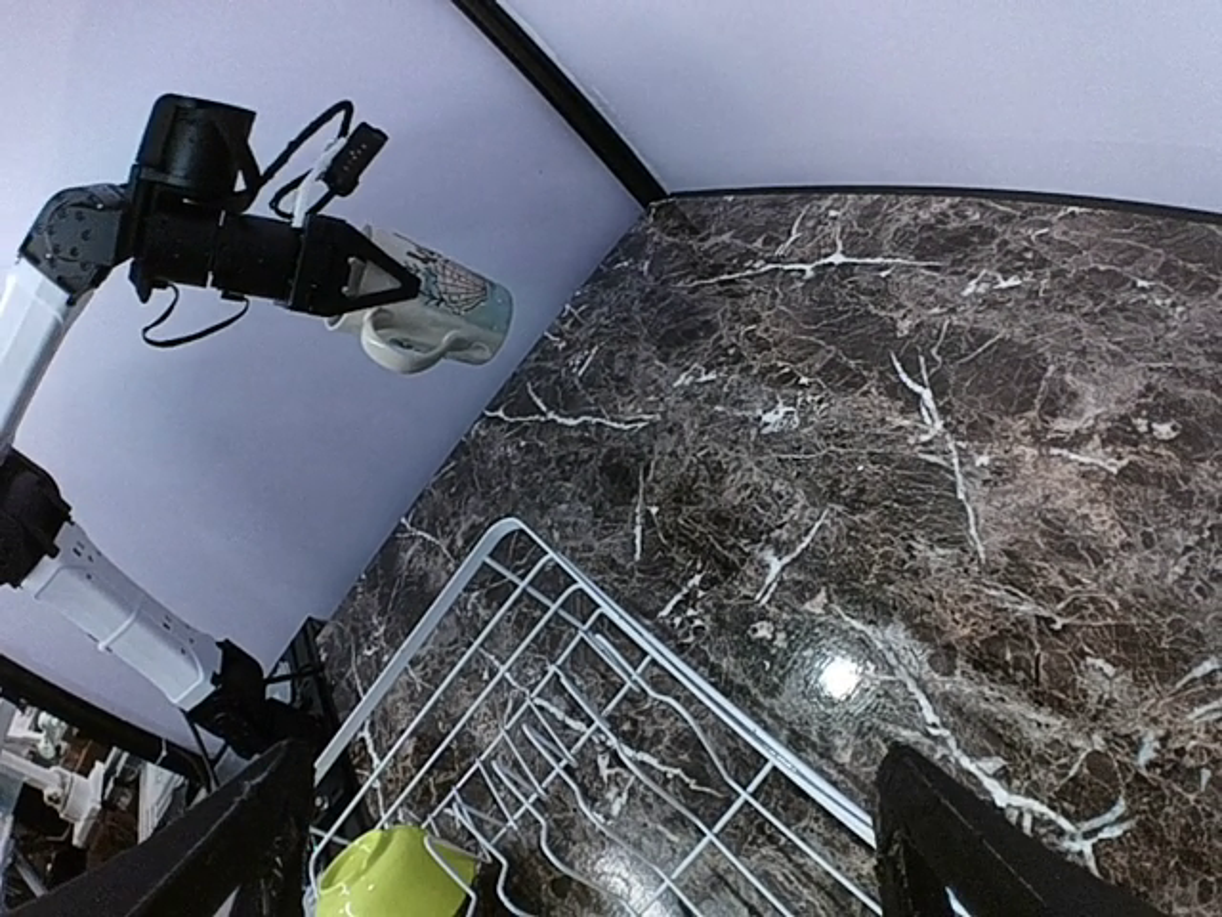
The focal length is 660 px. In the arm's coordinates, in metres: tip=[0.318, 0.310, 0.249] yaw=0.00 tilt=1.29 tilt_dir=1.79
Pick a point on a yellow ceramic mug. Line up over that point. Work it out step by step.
Yellow ceramic mug: pixel (388, 874)
Spot straight below the gripper: (922, 869)
Gap right in the picture ≈ -0.254 m
Gap up in the picture ≈ 0.018 m
Picture right, in the arm's axes = (cos(yaw), sin(yaw)) = (cos(0.00), sin(0.00)) = (1.000, 0.000)
Picture up, in the arm's axes = (-sin(yaw), cos(yaw)) = (0.000, 1.000)
Move = gap right × picture right + gap up × picture up = -0.254 × (1.000, 0.000) + 0.018 × (0.000, 1.000) = (-0.254, 0.018) m
Goal = tip + move = (0.318, 0.310) + (-0.254, 0.018) = (0.064, 0.328) m
Distance to move = √((-0.254)² + 0.018²) = 0.255 m
Lined up before the move (within 0.02 m)? 0.255 ≥ 0.02, so no
